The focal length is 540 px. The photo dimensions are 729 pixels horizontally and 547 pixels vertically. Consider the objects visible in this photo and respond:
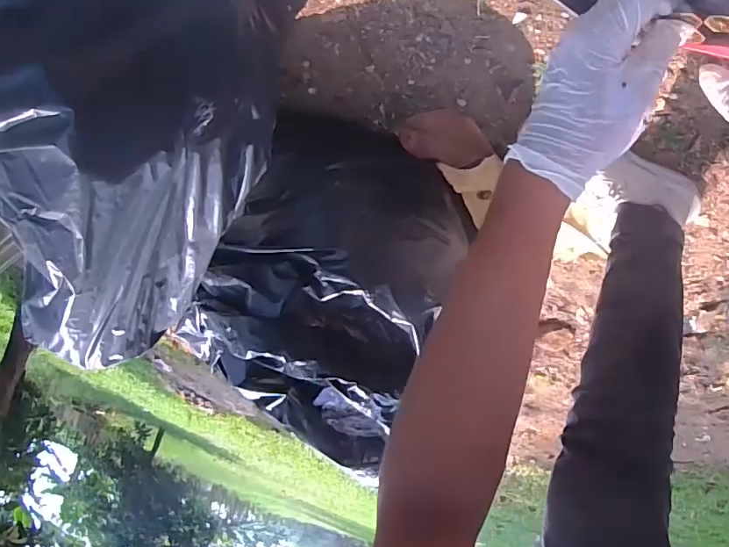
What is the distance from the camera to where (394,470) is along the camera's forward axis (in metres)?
0.33

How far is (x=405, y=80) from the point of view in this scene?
0.79 m

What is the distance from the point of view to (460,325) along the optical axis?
1.034ft

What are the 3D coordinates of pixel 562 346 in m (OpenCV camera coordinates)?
(0.482, 0.179, 1.249)

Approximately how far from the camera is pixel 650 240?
616 mm

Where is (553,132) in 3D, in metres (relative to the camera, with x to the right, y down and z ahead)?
(0.107, -0.085, 0.297)

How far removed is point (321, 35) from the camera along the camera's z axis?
77.6 centimetres

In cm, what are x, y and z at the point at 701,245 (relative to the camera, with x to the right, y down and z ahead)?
(57.2, -5.7, 79.4)

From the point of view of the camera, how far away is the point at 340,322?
765 mm

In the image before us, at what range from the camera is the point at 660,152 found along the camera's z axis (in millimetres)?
681

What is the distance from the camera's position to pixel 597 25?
27.1 centimetres

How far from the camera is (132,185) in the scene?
0.43 m
